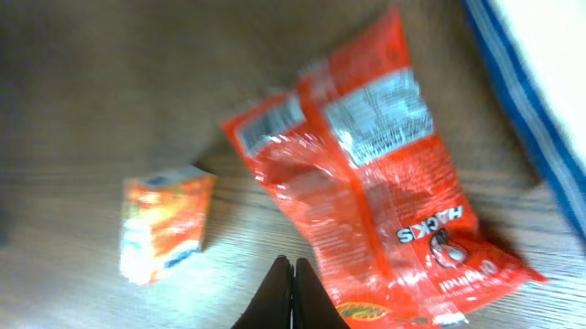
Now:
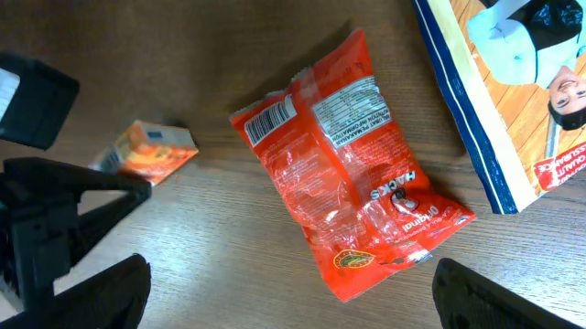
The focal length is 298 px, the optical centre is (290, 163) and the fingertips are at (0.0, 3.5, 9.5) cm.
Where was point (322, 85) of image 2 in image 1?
[340, 80]
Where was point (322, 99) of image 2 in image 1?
[339, 98]
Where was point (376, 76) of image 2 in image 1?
[414, 72]
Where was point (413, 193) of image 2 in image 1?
[458, 237]
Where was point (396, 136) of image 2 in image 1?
[439, 155]
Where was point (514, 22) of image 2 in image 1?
out of view
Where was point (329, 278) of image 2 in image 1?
out of view
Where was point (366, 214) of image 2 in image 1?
[389, 259]
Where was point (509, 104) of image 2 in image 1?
out of view
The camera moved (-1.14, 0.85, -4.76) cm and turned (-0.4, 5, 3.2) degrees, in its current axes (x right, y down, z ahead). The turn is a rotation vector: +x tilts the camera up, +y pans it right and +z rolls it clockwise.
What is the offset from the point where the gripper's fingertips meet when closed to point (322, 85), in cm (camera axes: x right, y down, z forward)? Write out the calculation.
Same point in image 1: (340, 80)
Lens distortion: small
With the camera's turn undone = (340, 80) rotated by (0.4, -5, -3.2) degrees = (309, 77)
Disparity in x = 309 - 322 = -13 px
Pixels from centre = 309 - 290 = 19 px
Depth = (focal length * move right - pixels from centre * move ahead) / disparity = (298 * (-1.14) - 19 * (-4.76)) / (-13) = (-339.72 - (-90.44)) / (-13) = -249.28 / (-13) = 19.2 cm
Right of the camera = (x - centre x) * depth / focal length = (322 - 290) * 19.2 / 298 = 2.1 cm
Down from the camera = (y - centre y) * depth / focal length = (85 - 163) * 19.2 / 298 = -5.0 cm
From the fingertips = (right, down, depth) - fingertips = (2.1, -5.0, 19.2) - (0.0, 3.5, 9.5) = (2.1, -8.5, 9.7) cm
Between the fingers? no
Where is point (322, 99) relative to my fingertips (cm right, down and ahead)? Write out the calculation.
Same point in image 1: (339, 98)
Lens distortion: small
With the camera's turn undone = (339, 98) rotated by (0.4, -5, -3.2) degrees = (309, 95)
Disparity in x = 309 - 322 = -13 px
Pixels from centre = 309 - 290 = 19 px
Depth = (focal length * move right - pixels from centre * move ahead) / disparity = (298 * (-1.14) - 19 * (-4.76)) / (-13) = (-339.72 - (-90.44)) / (-13) = -249.28 / (-13) = 19.2 cm
Right of the camera = (x - centre x) * depth / focal length = (322 - 290) * 19.2 / 298 = 2.1 cm
Down from the camera = (y - centre y) * depth / focal length = (99 - 163) * 19.2 / 298 = -4.1 cm
From the fingertips = (right, down, depth) - fingertips = (2.1, -4.1, 19.2) - (0.0, 3.5, 9.5) = (2.1, -7.6, 9.7) cm
Between the fingers? no
